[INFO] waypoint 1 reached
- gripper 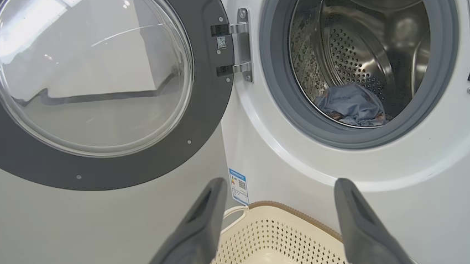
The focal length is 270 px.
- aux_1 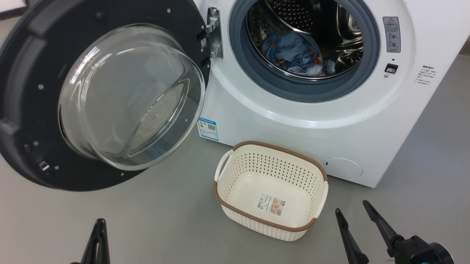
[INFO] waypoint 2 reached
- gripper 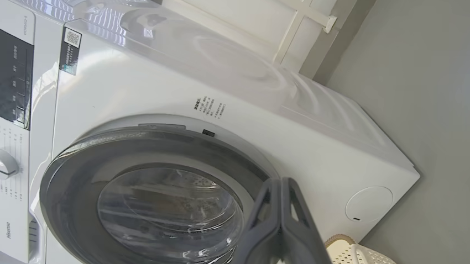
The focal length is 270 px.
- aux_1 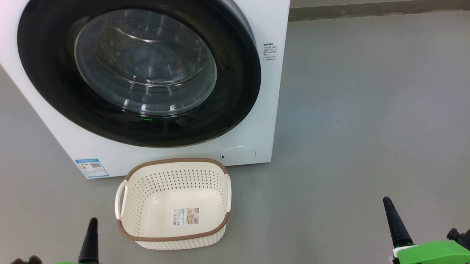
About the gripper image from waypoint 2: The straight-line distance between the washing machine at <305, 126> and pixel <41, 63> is 390 mm.
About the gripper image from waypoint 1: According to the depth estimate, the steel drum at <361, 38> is 612 mm from the camera.
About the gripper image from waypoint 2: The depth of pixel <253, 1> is 1041 mm.
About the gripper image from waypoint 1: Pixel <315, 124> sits 492 mm from the camera.
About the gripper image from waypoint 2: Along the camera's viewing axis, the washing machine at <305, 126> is 426 mm out.
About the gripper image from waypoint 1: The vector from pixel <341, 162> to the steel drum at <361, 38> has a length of 325 mm.
